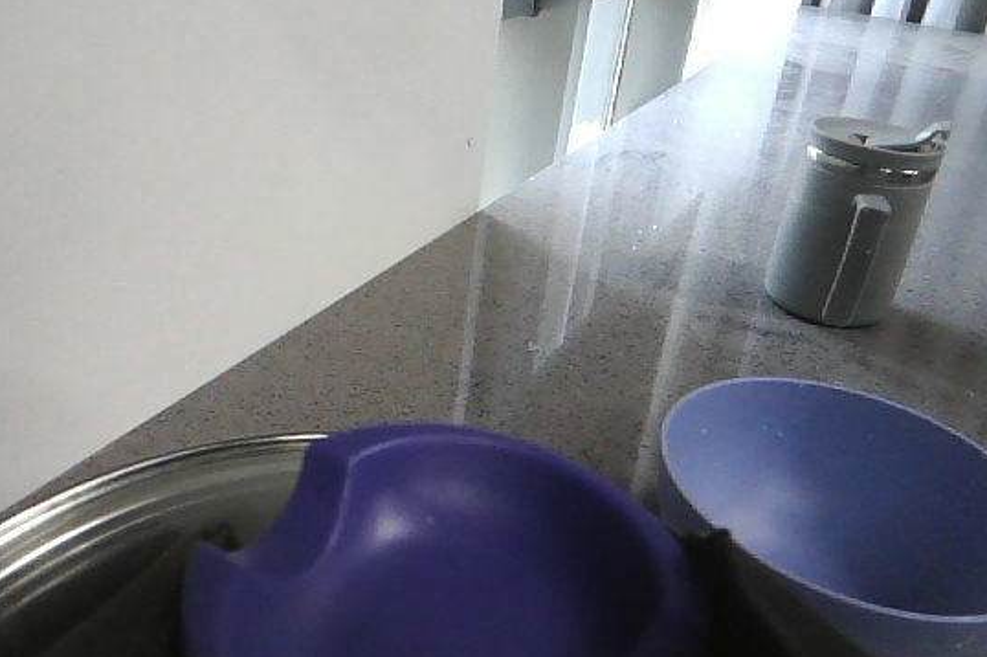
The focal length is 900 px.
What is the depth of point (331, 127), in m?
0.507
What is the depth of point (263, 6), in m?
0.424
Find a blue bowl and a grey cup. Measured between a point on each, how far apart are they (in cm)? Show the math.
Blue bowl: at (457, 630), depth ≈ 10.1 cm
Grey cup: at (865, 180), depth ≈ 57.2 cm
Difference across the image ≈ 28.3 cm
Depth difference = 57.2 - 10.1 = 47.1 cm
Total distance = √(difference across the image² + depth difference²) = √(28.3² + 47.1²) = 54.9 cm
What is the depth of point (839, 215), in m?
0.582
